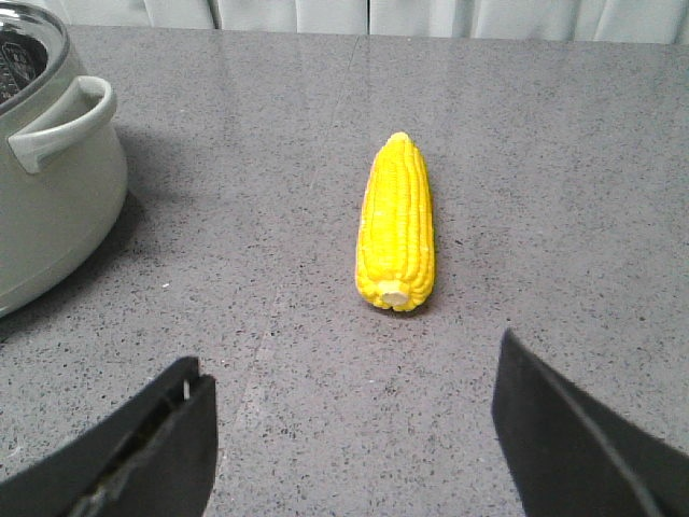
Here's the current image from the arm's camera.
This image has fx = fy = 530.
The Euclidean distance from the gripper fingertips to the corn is twenty-one centimetres.
